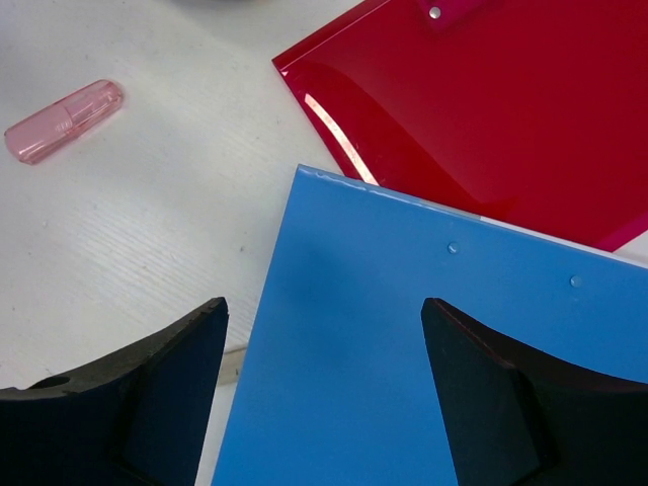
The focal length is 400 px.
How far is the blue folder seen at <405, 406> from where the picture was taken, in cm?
26.9
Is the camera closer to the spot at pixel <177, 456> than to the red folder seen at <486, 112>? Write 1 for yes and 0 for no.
1
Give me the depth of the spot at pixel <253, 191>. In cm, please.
28.3
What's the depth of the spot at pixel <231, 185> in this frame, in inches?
11.1
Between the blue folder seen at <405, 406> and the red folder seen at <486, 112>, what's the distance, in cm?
21.1
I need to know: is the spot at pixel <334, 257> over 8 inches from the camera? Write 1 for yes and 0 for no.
1
